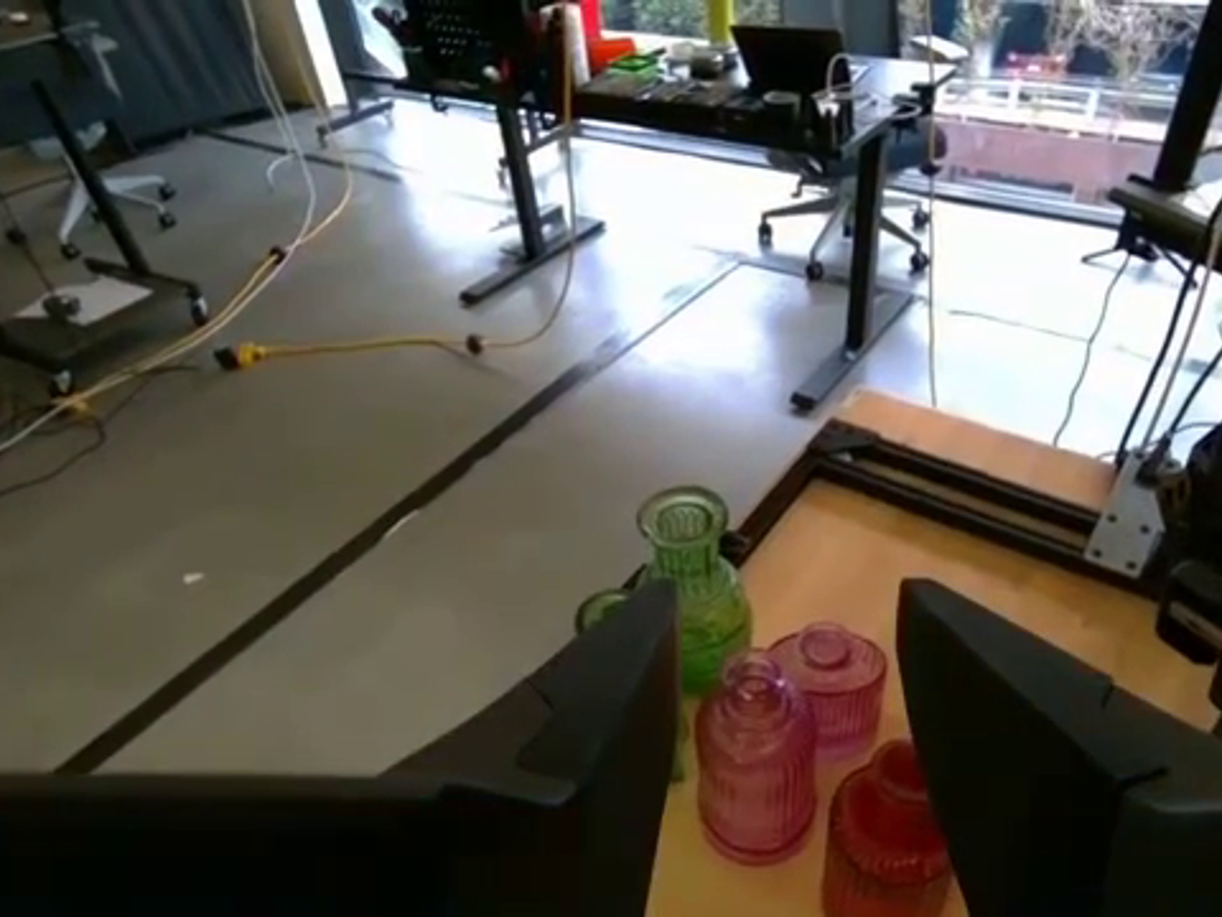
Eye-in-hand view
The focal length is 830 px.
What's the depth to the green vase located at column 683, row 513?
approximately 45.0 centimetres

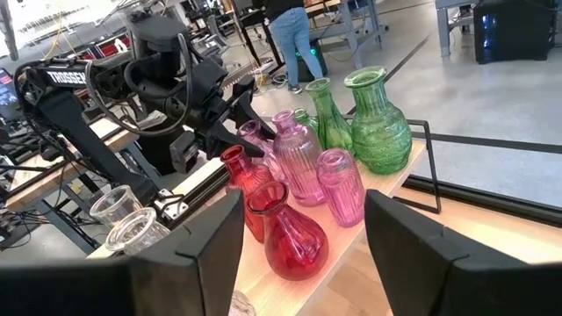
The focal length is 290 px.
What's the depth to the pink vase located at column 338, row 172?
approximately 31.0 centimetres

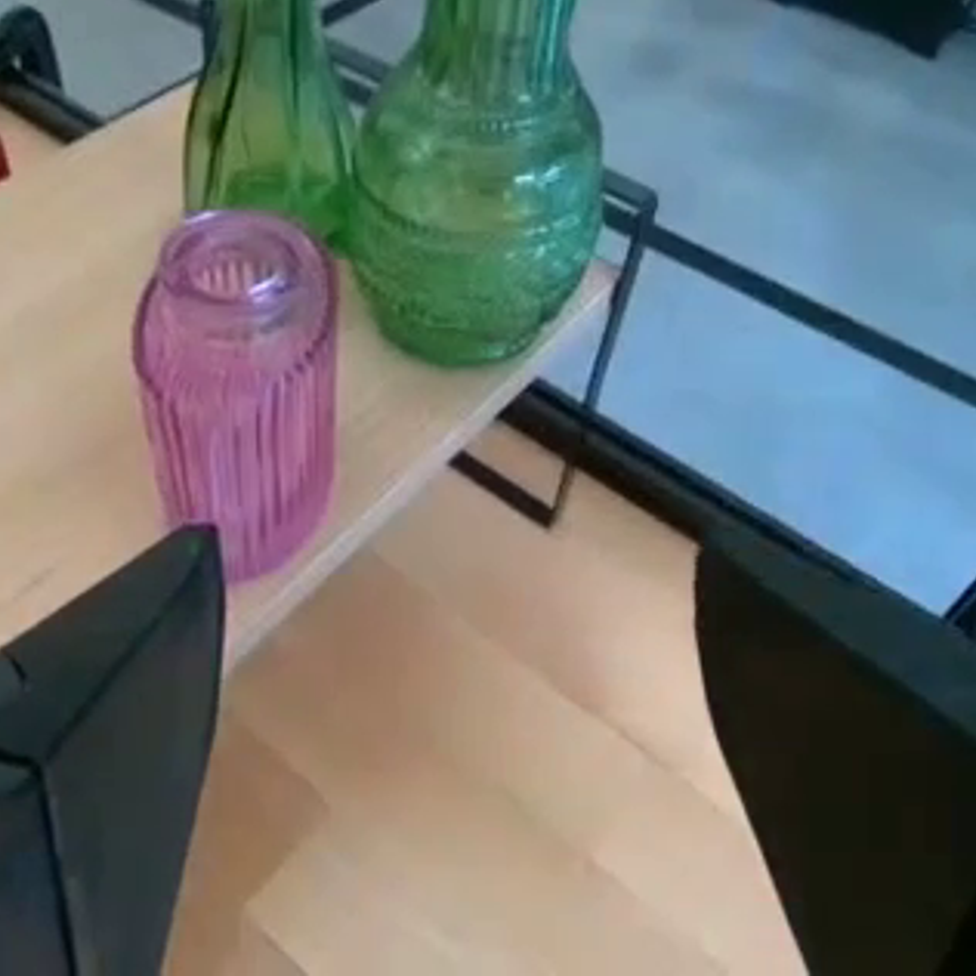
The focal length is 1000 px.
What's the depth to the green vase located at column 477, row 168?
approximately 25.8 centimetres

